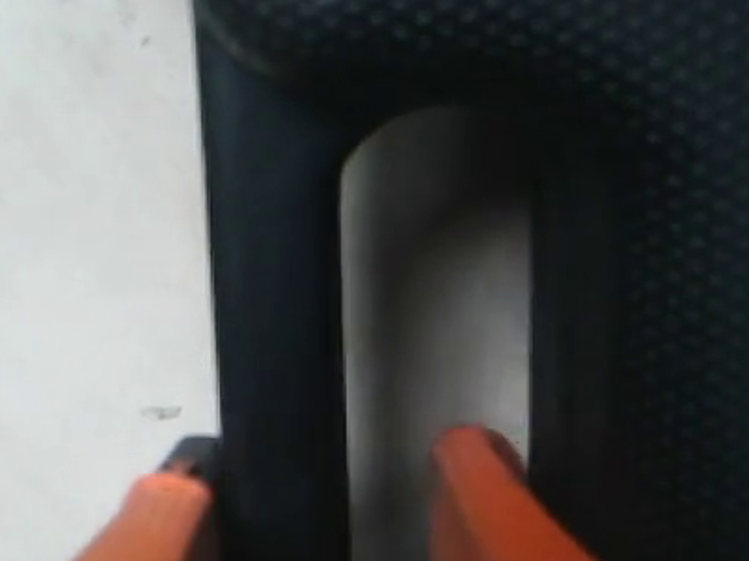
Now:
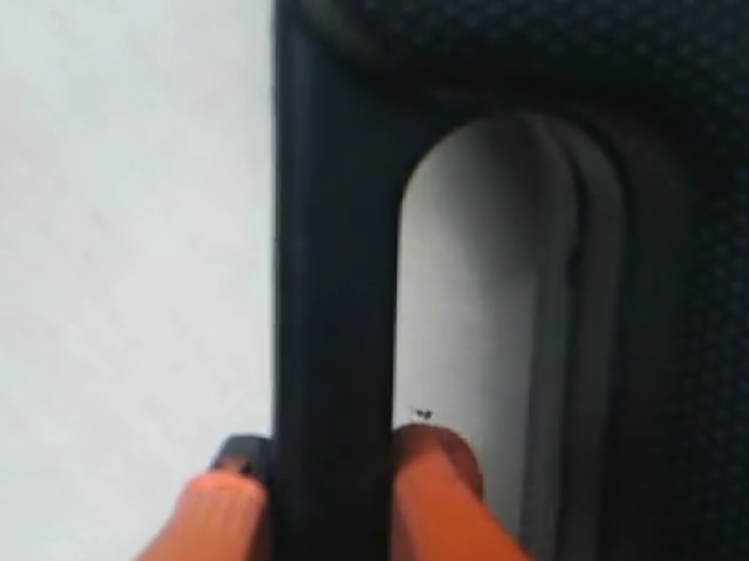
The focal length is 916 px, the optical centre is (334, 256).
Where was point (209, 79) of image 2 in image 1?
[42, 188]
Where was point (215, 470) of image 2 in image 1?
on the gripper
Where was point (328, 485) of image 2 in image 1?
moved
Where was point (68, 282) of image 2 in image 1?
out of view
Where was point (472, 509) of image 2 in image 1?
on the gripper
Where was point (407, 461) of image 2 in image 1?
on the gripper
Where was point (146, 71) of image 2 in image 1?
out of view
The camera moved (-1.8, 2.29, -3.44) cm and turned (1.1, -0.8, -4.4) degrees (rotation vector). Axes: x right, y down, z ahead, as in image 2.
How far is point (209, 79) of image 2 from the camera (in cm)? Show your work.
Same point in image 1: (42, 188)
Lens distortion: small
Corrected for the turn = (42, 188) rotated by (-1.1, 0.8, 4.4) degrees = (62, 184)
Parallax in x = 62 - 209 = -147 px
Pixels from centre = 62 - 334 = -272 px
Depth = (focal length × move right - pixels from centre × move ahead) / parallax = (916 × (-1.8) - (-272) × (-3.44)) / (-147) = (-1648.8 - 935.68) / (-147) = -2584.48 / (-147) = 17.6 cm
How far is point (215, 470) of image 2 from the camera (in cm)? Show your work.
Same point in image 1: it moves with the camera, so can't triangulate
Estimated depth ≈ 10.2 cm
